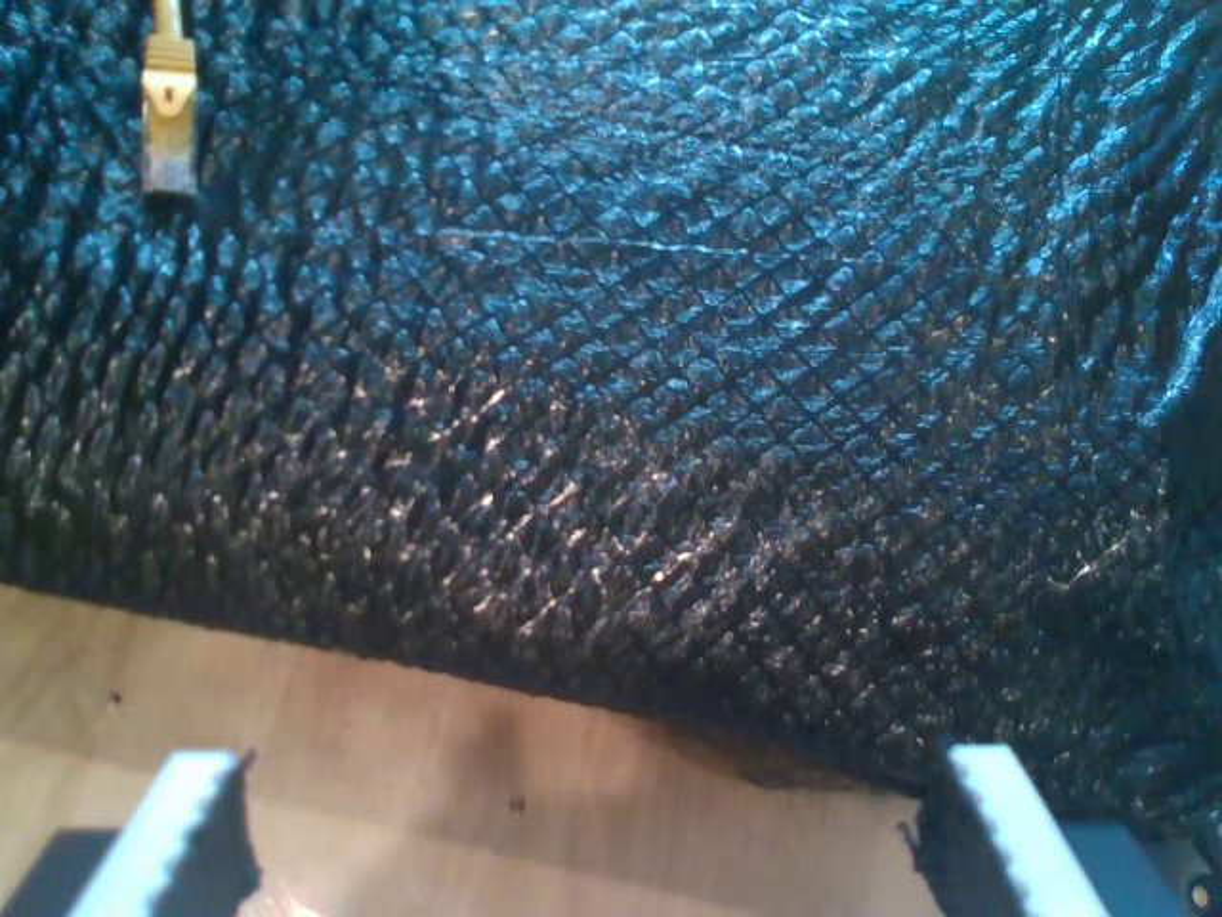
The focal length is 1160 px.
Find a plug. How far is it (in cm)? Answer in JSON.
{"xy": [167, 119], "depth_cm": 27.2}
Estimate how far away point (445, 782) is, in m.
0.324
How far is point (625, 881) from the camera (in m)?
0.319
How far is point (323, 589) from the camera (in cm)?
24.3
